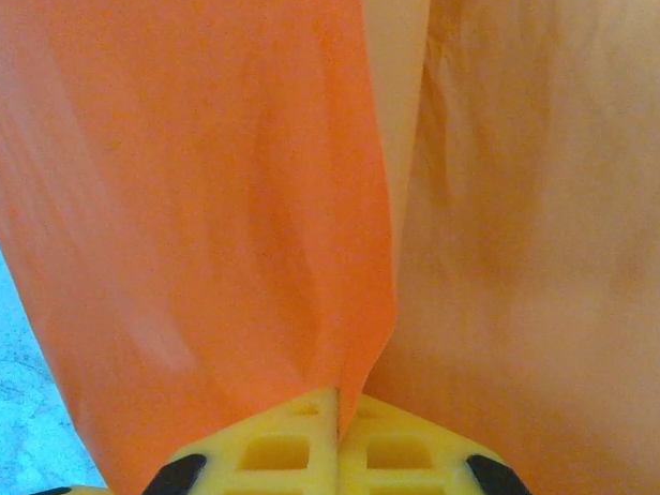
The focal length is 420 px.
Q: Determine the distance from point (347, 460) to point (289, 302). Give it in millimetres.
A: 92 mm
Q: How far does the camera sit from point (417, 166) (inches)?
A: 4.7 in
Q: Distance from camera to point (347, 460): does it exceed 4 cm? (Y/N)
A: Y
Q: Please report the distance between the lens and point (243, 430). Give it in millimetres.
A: 72 mm
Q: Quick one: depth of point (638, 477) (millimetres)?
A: 109 mm
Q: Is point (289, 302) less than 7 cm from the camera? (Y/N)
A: N
